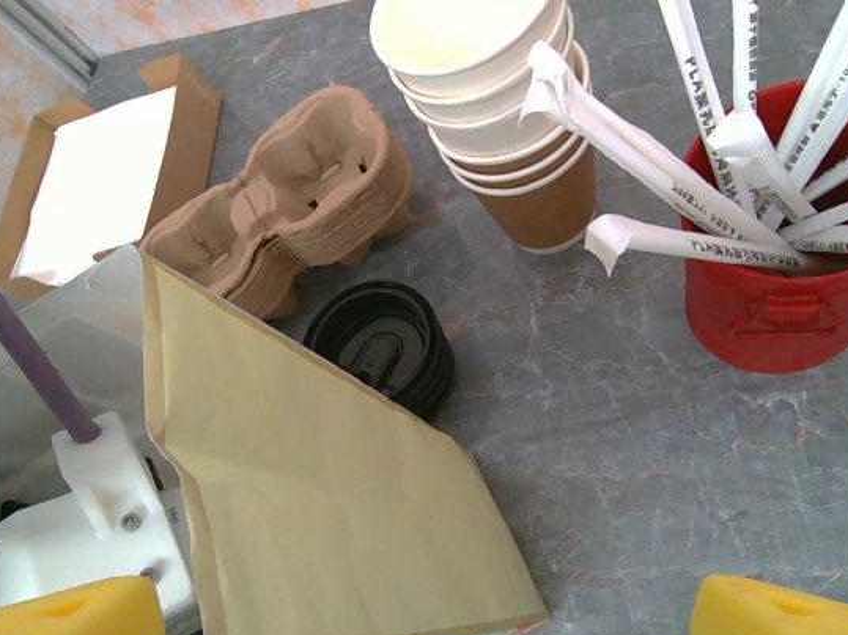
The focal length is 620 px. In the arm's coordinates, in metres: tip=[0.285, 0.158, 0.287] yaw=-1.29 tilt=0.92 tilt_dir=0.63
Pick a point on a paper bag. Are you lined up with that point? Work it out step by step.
Paper bag: pixel (351, 538)
Where the gripper would land, going straight down: (634, 619)
Error right in the image: about -0.055 m
Error up in the image: about 0.021 m
Image right, in the arm's axes = (cos(yaw), sin(yaw)) = (cos(-1.29), sin(-1.29)) = (0.277, -0.961)
Image up, in the arm's axes = (-sin(yaw), cos(yaw)) = (0.961, 0.277)
Move = error right * image right + error up * image up = -0.055 * (0.277, -0.961) + 0.021 * (0.961, 0.277) = (0.005, 0.059) m
Goal = tip + move = (0.285, 0.158) + (0.005, 0.059) = (0.290, 0.217) m
Distance to move = sqrt(0.005^2 + 0.059^2) = 0.059 m
Lined up (within 0.02 m)? 0.059 >= 0.02, so no
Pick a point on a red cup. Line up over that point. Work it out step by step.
Red cup: pixel (765, 323)
Where the gripper would land, going straight down: (634, 619)
Error right in the image: about 0.081 m
Error up in the image: about 0.120 m
Image right, in the arm's axes = (cos(yaw), sin(yaw)) = (cos(-1.29), sin(-1.29)) = (0.277, -0.961)
Image up, in the arm's axes = (-sin(yaw), cos(yaw)) = (0.961, 0.277)
Move = error right * image right + error up * image up = 0.081 * (0.277, -0.961) + 0.120 * (0.961, 0.277) = (0.138, -0.045) m
Goal = tip + move = (0.285, 0.158) + (0.138, -0.045) = (0.423, 0.113) m
Distance to move = sqrt(0.138^2 + (-0.045)^2) = 0.145 m
Lined up before moving (within 0.02 m)? 0.145 >= 0.02, so no
